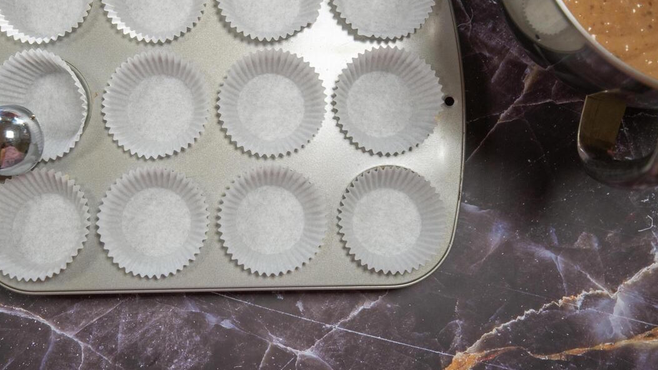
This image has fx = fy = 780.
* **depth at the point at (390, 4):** 536mm.
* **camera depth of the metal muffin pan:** 524mm.
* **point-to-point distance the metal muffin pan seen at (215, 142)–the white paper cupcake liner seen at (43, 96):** 121mm.
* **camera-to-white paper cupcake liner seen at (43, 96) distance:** 530mm.
